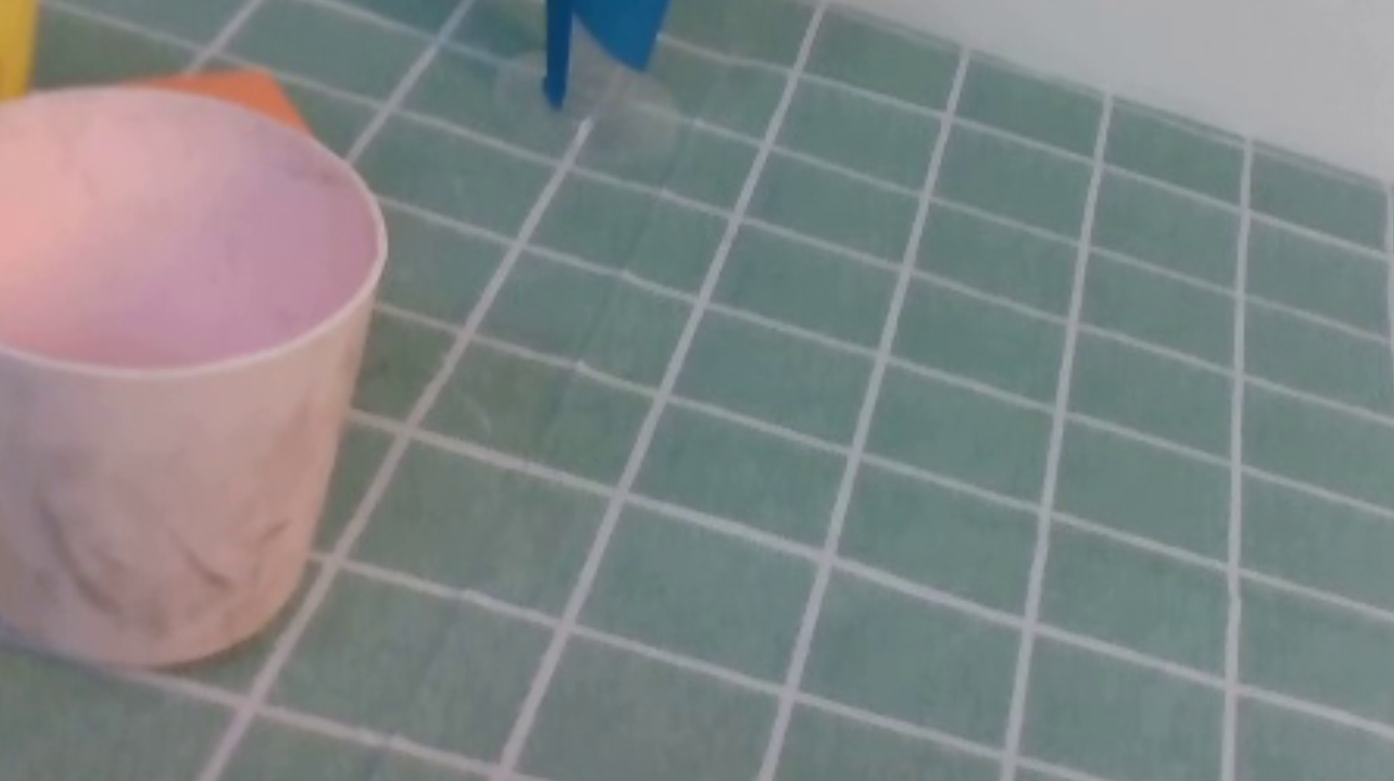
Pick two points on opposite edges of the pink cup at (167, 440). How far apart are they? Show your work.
Real size ≈ 10.8 cm
Opposite edges: (167, 95), (167, 663)
Apparent size = 663 - 95 = 568 px
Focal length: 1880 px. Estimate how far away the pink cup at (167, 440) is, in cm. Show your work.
Depth = focal length * real size / apparent size = 1880 * 10.8 / 568 = 35.7 cm
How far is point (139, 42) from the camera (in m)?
0.507
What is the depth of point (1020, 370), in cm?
51.2
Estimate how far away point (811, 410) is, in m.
0.476
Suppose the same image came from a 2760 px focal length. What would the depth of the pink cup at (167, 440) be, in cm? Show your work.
Depth = focal length * real size / apparent size = 2760 * 10.8 / 568 = 52.5 cm
